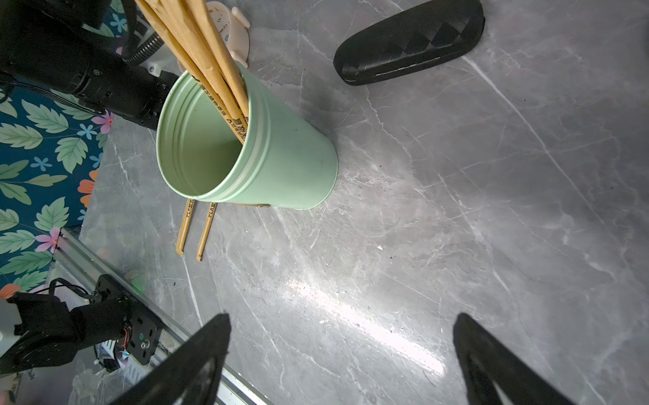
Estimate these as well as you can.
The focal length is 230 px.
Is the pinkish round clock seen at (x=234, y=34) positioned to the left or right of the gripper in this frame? Going by the photo, left.
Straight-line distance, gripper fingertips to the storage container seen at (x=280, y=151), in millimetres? 134 millimetres in a straight line.
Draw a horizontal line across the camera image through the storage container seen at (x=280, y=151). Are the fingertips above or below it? The fingertips appear below the storage container seen at (x=280, y=151) in the camera image.
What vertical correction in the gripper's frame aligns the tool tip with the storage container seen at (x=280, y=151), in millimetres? You'd move 36 millimetres up.
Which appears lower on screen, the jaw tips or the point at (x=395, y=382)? The point at (x=395, y=382) is lower in the picture.
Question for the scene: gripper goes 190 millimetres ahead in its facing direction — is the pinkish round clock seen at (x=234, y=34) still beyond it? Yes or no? yes
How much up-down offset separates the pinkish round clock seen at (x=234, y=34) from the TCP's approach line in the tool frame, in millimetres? Around 141 millimetres up, I think.
